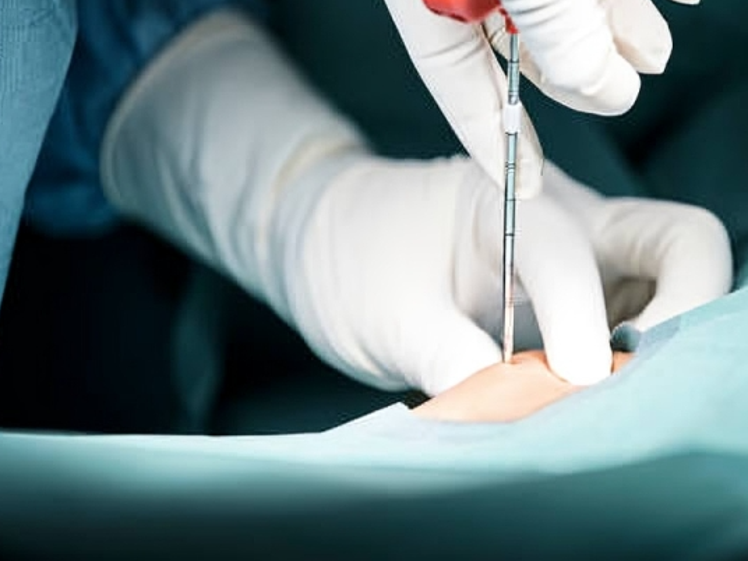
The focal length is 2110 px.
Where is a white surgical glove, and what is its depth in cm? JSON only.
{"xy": [381, 225], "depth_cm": 73.5}
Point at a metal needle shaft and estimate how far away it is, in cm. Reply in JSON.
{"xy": [510, 200], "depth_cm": 64.6}
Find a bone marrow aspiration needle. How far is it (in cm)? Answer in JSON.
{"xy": [480, 2], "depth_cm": 59.0}
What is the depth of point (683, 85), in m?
0.876
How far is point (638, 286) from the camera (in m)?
0.726
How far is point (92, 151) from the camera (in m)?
0.846
